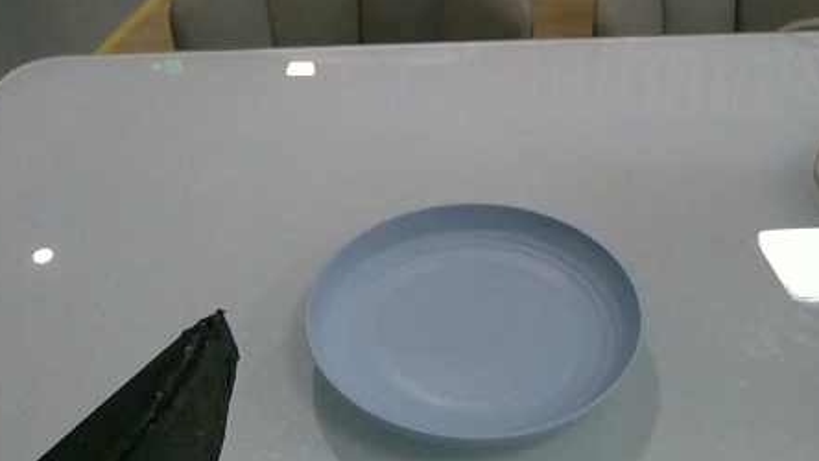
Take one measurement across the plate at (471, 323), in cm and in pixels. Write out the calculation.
Real size ≈ 19.2 cm
Edges: (307, 324), (639, 324)
Apparent size = 639 − 307 = 332 px
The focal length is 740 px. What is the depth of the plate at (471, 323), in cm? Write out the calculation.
Distance = focal length × real size / apparent size = 740 × 19.2 / 332 = 42.8 cm
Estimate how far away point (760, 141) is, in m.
0.646
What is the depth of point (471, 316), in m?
0.456
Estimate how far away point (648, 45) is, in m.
0.848
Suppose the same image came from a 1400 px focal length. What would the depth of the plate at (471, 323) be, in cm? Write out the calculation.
Distance = focal length × real size / apparent size = 1400 × 19.2 / 332 = 81.0 cm
